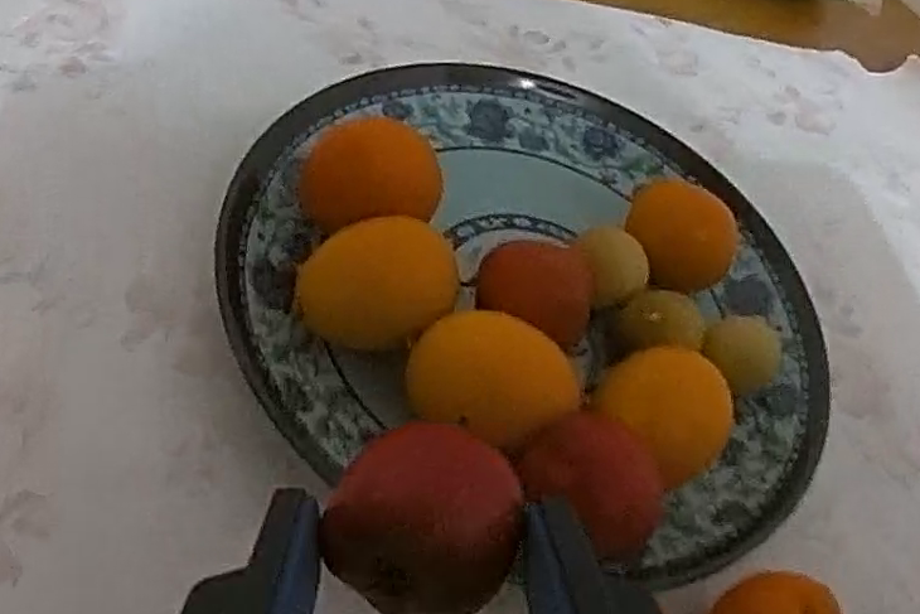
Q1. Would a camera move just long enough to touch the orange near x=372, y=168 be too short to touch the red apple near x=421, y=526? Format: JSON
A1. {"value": "no"}

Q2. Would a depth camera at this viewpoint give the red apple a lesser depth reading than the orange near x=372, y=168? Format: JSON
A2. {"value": "yes"}

